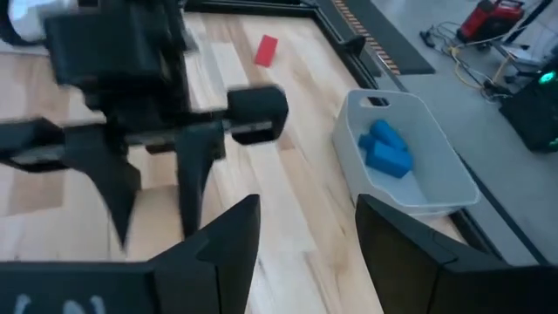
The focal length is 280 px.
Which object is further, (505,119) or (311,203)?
(505,119)

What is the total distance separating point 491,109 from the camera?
2.388 meters

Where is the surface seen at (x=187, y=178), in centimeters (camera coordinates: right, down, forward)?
(-5.8, 1.2, 17.4)

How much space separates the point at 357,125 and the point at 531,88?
2.601 meters

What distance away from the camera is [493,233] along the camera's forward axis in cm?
154.2

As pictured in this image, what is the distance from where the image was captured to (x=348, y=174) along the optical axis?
0.408 meters

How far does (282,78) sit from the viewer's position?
20.67 inches

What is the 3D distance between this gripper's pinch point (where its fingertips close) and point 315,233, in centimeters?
26.0

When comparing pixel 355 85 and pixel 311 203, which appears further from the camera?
pixel 355 85

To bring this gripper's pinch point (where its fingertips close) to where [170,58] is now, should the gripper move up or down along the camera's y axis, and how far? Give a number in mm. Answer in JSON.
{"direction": "up", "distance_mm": 74}

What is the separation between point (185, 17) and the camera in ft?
1.859

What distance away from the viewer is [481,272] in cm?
4.9

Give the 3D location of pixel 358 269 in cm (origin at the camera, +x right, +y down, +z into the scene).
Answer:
(9.2, 13.3, 34.2)

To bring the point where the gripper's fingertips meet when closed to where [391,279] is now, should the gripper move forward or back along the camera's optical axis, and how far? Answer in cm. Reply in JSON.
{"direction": "back", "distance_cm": 3.1}

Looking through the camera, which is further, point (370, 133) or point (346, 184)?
point (370, 133)

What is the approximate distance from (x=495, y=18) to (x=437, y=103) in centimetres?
146.7

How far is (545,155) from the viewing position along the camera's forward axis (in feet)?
7.085

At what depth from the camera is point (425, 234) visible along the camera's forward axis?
72 mm

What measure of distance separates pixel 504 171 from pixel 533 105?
28.45 inches

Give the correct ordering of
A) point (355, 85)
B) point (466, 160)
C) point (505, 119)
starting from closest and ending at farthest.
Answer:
point (355, 85)
point (466, 160)
point (505, 119)

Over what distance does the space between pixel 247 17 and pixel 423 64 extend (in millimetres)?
2401

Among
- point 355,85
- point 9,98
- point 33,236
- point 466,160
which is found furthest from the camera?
point 466,160

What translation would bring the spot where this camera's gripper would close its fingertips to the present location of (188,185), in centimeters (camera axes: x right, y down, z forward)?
(-6.8, -0.2, 6.5)

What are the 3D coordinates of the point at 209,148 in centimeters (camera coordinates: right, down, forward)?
(-4.6, -0.7, 18.0)

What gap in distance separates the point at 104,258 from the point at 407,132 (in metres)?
0.454

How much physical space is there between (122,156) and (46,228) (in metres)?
0.183

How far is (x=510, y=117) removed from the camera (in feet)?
7.675
